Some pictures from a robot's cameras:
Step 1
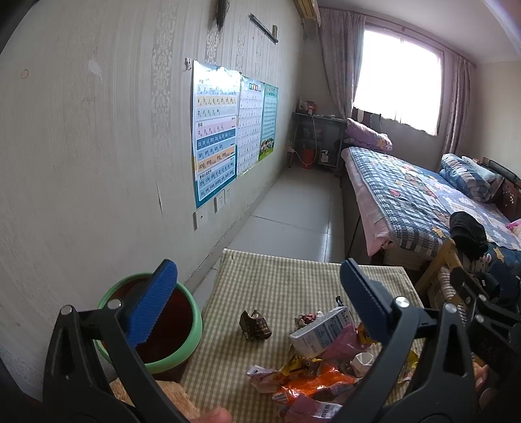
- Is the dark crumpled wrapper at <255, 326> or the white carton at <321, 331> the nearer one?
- The white carton.
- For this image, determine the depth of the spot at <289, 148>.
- 2.46 metres.
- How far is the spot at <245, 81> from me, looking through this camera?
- 0.93 metres.
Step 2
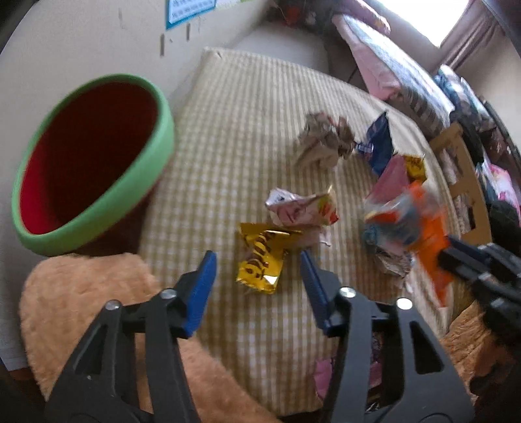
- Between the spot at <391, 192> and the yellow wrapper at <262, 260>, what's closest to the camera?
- The yellow wrapper at <262, 260>.
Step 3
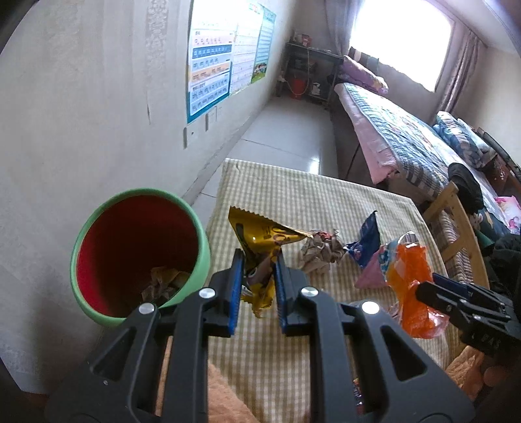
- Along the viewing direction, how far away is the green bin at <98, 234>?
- 0.28 metres.
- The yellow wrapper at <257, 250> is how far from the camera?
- 0.11 metres.
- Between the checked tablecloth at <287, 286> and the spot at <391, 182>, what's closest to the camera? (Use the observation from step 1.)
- The checked tablecloth at <287, 286>.
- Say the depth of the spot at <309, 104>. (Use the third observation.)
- 2.24 metres.
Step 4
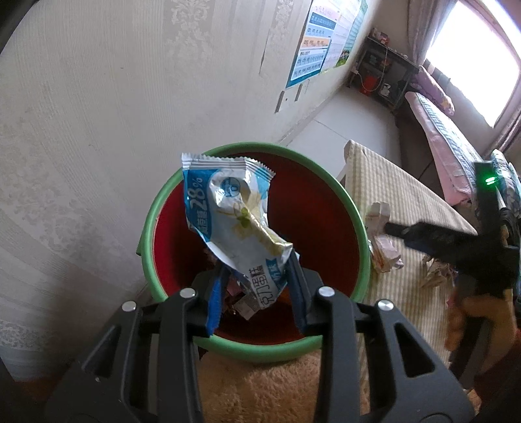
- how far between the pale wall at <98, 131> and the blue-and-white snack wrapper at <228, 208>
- 0.20 metres.
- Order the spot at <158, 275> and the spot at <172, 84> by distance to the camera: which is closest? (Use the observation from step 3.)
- The spot at <158, 275>.
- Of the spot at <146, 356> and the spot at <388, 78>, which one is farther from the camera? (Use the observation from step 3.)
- The spot at <388, 78>.
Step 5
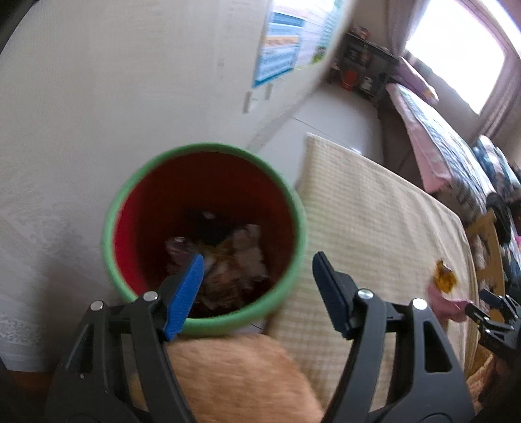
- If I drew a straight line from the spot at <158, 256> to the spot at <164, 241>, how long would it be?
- 0.03 metres.
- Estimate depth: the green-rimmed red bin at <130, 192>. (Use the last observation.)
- 0.23 metres.
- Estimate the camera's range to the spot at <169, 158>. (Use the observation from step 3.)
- 0.63 metres.
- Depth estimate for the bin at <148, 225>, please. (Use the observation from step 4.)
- 0.18 metres.
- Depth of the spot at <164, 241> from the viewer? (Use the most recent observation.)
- 0.33 metres.
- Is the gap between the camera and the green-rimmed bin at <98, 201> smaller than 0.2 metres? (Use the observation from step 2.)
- Yes.
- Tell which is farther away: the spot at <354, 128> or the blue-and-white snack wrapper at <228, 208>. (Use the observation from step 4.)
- The spot at <354, 128>.
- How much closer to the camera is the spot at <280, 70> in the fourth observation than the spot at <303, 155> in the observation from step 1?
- 2.11 metres.
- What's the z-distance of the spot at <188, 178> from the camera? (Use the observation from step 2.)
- 0.19 metres.
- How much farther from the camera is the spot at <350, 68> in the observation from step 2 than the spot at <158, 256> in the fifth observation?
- 0.49 metres.
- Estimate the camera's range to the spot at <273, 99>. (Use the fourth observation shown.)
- 0.55 metres.
